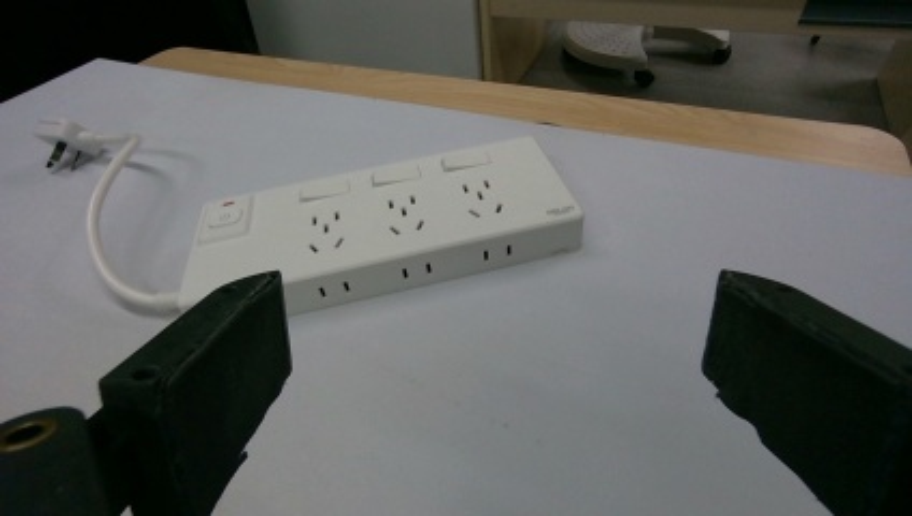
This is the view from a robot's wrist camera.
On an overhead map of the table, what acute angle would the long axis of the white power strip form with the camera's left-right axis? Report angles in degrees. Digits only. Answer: 13
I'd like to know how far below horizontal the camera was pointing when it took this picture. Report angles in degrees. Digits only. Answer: 45
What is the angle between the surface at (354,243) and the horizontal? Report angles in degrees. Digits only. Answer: 1
